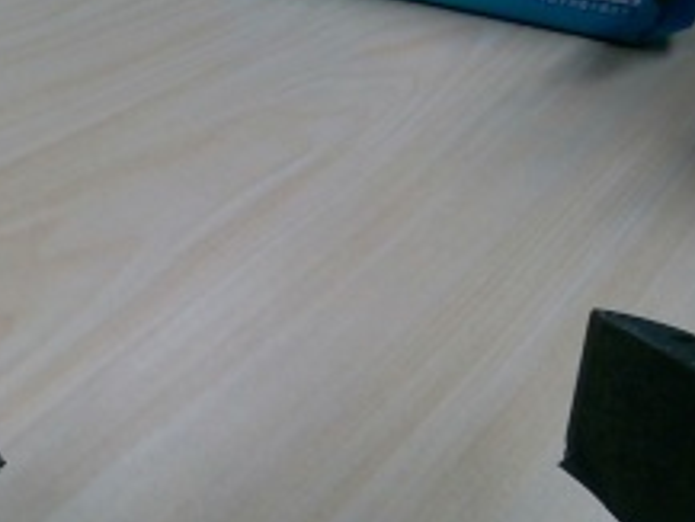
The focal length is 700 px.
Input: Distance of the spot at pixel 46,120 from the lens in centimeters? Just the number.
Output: 23.6
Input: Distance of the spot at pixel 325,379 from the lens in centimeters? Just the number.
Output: 17.1
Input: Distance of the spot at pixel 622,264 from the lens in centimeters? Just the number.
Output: 22.1
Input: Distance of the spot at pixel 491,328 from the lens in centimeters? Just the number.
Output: 19.3
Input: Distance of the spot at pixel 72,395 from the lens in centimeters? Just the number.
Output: 15.5
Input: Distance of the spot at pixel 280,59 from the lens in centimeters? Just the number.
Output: 29.0
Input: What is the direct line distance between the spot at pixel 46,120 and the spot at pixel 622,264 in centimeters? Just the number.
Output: 19.3
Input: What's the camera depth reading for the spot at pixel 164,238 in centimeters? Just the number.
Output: 20.0
